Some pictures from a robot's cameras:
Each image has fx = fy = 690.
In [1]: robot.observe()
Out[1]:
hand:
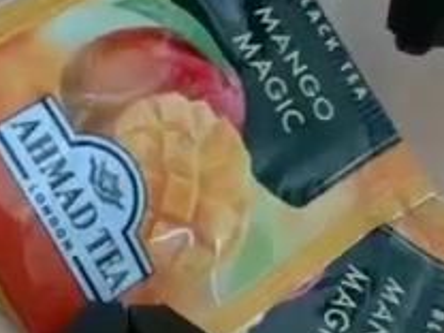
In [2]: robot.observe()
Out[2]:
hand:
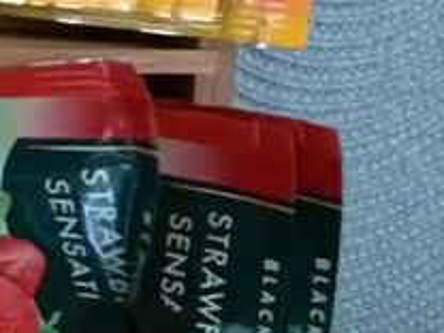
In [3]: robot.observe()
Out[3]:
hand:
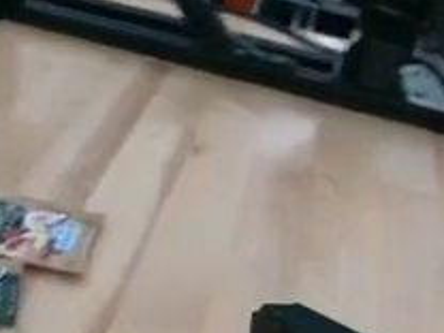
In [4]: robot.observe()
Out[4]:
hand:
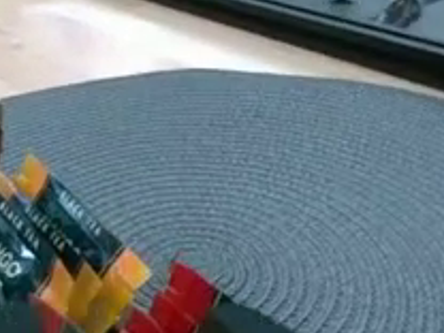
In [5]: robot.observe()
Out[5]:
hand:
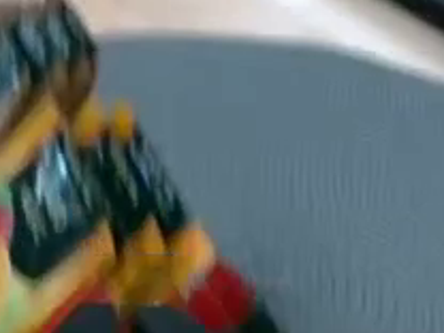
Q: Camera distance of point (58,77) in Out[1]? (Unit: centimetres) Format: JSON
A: {"value_cm": 10.3}
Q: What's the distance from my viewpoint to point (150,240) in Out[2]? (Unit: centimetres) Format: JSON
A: {"value_cm": 10.6}
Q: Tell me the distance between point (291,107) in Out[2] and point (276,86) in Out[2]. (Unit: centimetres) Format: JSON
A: {"value_cm": 0.8}
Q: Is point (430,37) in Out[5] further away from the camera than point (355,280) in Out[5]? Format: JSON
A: {"value": true}
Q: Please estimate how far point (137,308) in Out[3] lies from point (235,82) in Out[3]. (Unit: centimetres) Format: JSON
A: {"value_cm": 33.4}
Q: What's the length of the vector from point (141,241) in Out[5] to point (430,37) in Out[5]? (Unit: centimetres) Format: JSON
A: {"value_cm": 35.2}
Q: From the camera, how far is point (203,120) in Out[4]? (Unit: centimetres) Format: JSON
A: {"value_cm": 36.8}
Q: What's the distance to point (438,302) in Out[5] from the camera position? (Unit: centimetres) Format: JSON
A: {"value_cm": 27.2}
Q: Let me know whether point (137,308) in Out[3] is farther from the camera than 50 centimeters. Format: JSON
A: {"value": false}
